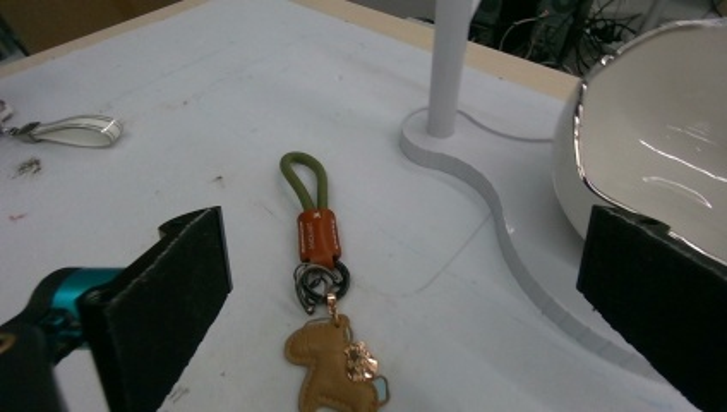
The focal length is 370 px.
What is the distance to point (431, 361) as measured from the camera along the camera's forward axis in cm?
18.2

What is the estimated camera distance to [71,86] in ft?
1.201

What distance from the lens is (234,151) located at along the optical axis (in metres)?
0.290

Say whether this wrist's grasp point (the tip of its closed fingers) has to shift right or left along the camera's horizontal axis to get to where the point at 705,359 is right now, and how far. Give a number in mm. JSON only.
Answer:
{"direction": "right", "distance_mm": 51}

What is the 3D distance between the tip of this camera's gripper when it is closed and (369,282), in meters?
0.106

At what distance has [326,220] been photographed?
0.741ft

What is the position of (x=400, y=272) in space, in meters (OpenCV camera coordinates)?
(0.021, 0.038, 0.215)

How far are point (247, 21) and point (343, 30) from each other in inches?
4.83

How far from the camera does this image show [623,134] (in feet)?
0.670

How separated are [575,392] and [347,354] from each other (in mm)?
107

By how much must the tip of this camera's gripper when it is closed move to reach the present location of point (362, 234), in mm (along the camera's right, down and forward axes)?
(-9, 12, 121)

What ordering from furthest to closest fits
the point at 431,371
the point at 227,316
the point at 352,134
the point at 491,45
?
the point at 491,45, the point at 352,134, the point at 227,316, the point at 431,371

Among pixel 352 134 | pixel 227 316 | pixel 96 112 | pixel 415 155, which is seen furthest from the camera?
pixel 96 112

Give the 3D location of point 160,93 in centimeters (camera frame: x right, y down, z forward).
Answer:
(-19.2, -10.6, 35.1)

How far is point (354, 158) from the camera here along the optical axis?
0.279 metres

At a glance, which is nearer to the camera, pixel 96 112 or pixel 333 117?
pixel 333 117

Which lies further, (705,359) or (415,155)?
(415,155)

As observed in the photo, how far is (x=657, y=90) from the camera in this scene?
19.5 centimetres

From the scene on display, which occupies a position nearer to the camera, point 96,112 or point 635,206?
point 635,206

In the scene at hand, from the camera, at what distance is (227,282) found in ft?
0.291

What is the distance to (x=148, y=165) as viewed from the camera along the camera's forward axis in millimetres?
284

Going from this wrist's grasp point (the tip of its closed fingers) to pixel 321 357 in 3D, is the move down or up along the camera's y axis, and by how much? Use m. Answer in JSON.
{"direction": "down", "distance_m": 0.068}

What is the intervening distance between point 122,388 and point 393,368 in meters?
0.144

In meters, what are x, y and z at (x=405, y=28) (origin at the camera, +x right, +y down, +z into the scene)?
(0.049, -0.205, 0.432)

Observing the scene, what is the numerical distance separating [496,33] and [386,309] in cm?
151.5

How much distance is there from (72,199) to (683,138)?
389mm

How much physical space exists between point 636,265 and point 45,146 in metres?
0.397
